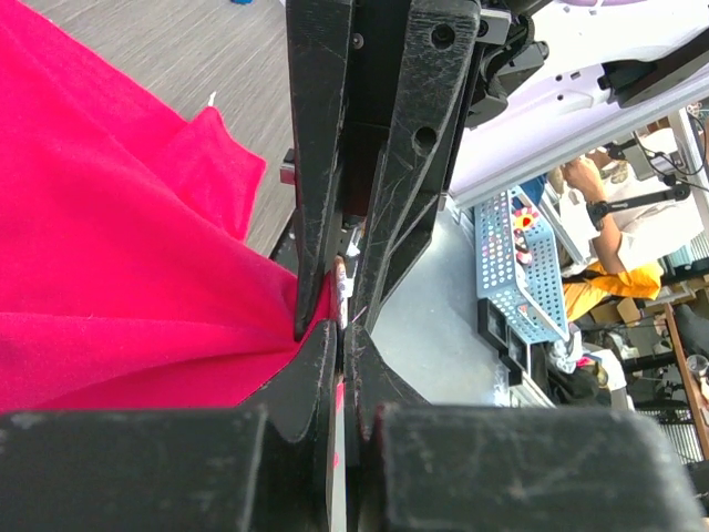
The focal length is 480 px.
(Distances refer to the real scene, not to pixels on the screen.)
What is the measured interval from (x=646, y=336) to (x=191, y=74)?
3826mm

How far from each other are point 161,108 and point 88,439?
0.491 meters

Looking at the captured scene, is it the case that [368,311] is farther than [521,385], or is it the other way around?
[521,385]

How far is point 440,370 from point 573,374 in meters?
0.716

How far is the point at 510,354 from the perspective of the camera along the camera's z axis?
847 millimetres

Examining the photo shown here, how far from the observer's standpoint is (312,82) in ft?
0.545

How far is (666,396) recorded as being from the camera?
10.268 feet

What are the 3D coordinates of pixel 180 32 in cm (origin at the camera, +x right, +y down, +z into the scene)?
(-19.9, -26.5, 53.7)

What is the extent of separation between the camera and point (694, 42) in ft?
1.267

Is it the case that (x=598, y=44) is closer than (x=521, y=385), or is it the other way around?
(x=598, y=44)

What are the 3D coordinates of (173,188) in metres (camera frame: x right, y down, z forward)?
(-0.167, -0.071, 0.436)

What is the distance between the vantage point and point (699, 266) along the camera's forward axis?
4.134 metres

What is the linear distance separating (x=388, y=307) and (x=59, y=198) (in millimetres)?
428

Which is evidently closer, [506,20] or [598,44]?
[506,20]

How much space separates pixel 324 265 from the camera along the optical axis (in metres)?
0.173

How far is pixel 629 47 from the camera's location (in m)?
0.362

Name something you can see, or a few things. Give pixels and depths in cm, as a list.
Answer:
- cloth (42, 276): 28.9 cm

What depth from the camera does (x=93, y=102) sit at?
398 mm
